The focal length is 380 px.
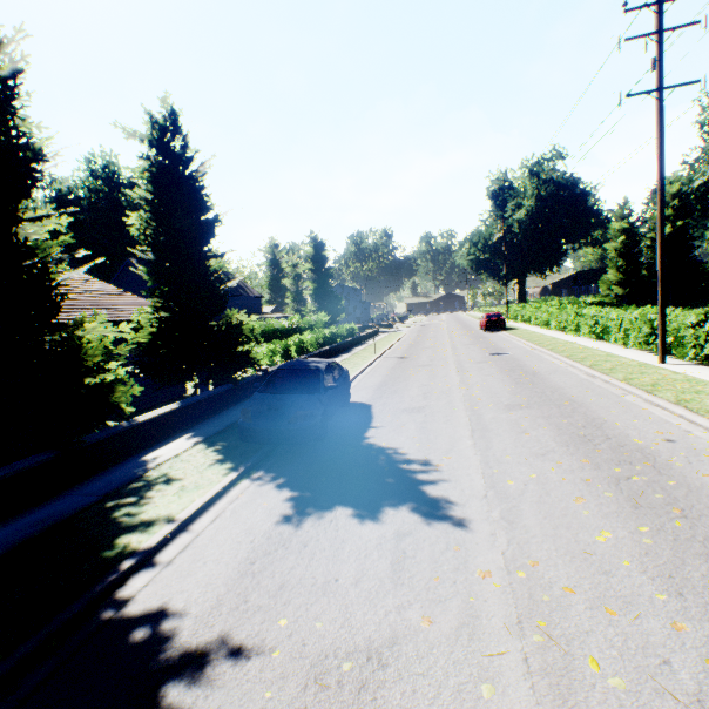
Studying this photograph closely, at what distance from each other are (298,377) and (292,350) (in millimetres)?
13006

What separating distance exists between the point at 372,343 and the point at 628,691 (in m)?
30.4

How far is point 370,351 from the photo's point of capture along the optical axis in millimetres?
26438

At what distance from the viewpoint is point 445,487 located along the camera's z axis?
19.7 feet

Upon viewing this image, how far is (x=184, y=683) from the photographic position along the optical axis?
121 inches

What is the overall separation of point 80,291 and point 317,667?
15.0 m

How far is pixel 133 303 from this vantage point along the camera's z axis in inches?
592

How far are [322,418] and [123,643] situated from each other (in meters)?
5.55

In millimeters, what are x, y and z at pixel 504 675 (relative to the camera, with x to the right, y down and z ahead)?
(1158, 2490, 2938)

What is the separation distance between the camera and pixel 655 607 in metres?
3.45

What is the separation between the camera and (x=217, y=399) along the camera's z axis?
1241cm

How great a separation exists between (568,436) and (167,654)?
24.6ft

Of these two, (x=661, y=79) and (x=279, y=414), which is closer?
(x=279, y=414)

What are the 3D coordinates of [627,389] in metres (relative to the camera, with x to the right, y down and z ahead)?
(7.59, 0.97, 10.63)

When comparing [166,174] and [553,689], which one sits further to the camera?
[166,174]

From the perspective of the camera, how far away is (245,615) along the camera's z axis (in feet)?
12.3

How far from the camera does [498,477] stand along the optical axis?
621 centimetres

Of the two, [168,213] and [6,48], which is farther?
[168,213]

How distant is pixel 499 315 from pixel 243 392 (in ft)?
87.8

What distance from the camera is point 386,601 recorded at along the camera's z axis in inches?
149

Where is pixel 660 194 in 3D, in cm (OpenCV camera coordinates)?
(1008, -529, 1263)

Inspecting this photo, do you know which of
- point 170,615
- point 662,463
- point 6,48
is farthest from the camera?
point 6,48

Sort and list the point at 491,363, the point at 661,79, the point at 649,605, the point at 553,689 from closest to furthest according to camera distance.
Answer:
the point at 553,689 → the point at 649,605 → the point at 661,79 → the point at 491,363
